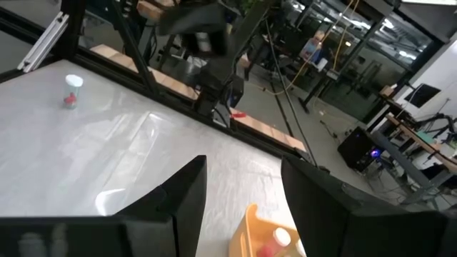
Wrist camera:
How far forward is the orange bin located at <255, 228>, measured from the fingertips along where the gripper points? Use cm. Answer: 20cm.
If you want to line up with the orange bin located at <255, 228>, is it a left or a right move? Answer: Right.
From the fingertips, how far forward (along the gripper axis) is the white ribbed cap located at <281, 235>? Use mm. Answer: 173mm.
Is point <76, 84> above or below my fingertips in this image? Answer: Above.
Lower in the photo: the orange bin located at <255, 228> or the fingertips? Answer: The orange bin located at <255, 228>.
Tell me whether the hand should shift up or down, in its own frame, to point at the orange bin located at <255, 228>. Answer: Down.
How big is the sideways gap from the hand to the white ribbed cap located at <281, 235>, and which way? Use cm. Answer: 7cm right.
